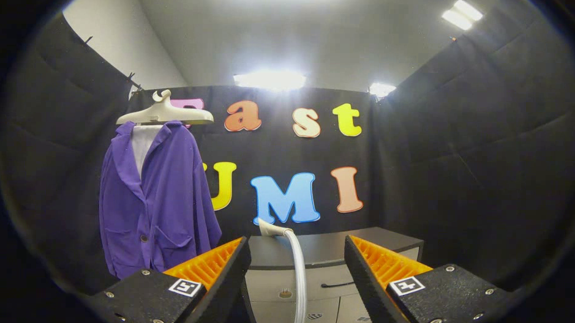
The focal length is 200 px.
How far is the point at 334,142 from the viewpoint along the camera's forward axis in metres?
1.188

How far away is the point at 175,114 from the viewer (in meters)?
0.570

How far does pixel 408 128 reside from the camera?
3.053 feet

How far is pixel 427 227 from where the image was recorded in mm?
733

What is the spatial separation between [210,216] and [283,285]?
297 millimetres

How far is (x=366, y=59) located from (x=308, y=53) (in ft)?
3.008

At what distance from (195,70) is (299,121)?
285.4 centimetres

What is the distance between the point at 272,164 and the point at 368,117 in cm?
73.6

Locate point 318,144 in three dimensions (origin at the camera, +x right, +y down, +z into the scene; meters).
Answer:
(0.181, -0.114, 1.178)

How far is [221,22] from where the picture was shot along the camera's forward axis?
5.991ft

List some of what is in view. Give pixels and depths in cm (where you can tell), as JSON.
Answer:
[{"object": "purple jacket", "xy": [159, 205], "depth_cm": 43.6}, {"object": "pale ceiling", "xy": [327, 42], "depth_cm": 227.7}, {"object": "light grey cabinet", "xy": [291, 304]}, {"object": "pale hanger", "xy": [164, 112]}, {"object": "dark tabletop", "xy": [321, 247], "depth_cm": 57.2}]

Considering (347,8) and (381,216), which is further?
(347,8)

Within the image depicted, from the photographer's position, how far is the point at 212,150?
1119 millimetres

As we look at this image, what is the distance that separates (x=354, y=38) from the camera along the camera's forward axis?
2130mm

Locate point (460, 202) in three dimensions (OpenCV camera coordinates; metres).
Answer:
(0.701, 0.205, 0.574)

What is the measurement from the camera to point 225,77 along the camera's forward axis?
10.741ft

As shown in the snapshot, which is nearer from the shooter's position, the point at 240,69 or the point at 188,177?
the point at 188,177

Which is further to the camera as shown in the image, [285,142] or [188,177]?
[285,142]
